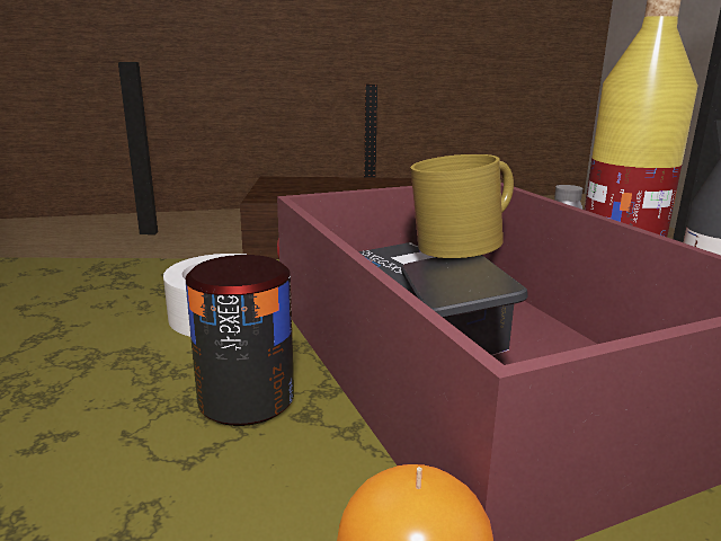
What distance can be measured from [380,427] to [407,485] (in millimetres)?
138

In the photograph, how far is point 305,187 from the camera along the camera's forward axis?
2.386m

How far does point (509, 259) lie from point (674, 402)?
0.347 metres

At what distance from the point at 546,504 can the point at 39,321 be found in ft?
1.674

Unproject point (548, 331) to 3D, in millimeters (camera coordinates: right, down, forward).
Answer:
(185, 60, 573)

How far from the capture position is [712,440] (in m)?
0.353

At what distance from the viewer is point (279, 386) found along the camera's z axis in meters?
0.430

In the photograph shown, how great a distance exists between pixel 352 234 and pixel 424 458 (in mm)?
321

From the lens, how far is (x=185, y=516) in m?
0.345

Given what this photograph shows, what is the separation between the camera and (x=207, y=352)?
40.9 cm

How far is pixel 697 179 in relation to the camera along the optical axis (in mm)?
1473

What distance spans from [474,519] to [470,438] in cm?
4.2

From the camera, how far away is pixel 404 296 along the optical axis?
1.155 ft

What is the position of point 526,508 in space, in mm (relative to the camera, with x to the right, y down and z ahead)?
(87, 124, 303)

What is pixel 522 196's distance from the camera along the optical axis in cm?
62.6

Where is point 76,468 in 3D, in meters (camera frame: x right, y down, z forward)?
(-0.186, 0.129, 0.385)

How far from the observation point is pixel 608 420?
0.306 metres
